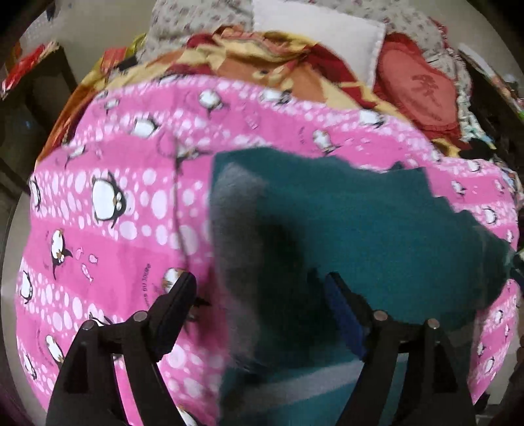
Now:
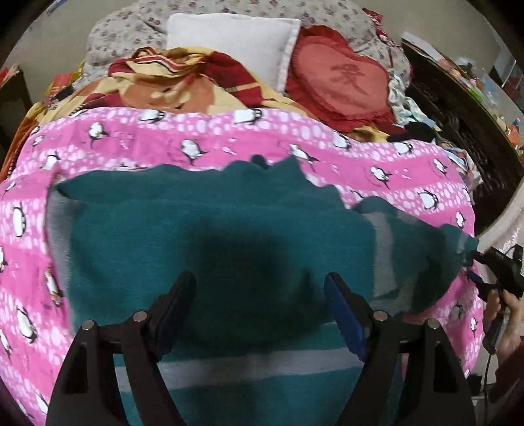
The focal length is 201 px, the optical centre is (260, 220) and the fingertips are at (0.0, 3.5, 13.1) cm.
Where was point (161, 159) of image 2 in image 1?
[297, 145]
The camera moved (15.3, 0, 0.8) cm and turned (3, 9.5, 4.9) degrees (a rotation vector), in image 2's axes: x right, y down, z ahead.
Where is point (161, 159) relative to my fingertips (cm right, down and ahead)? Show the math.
Same point in image 1: (297, 145)
Lens distortion: too large to triangulate
Depth by eye ≈ 27.9 cm
Right of the camera ≈ -15.4 cm
Down from the camera ≈ -9.6 cm
From the fingertips = (right, down, depth) − fingertips = (-15.4, -9.6, 27.9) − (0.0, 3.5, 13.1) = (-15.4, -13.1, 14.8) cm
Would closing now pinch that exact spot? no
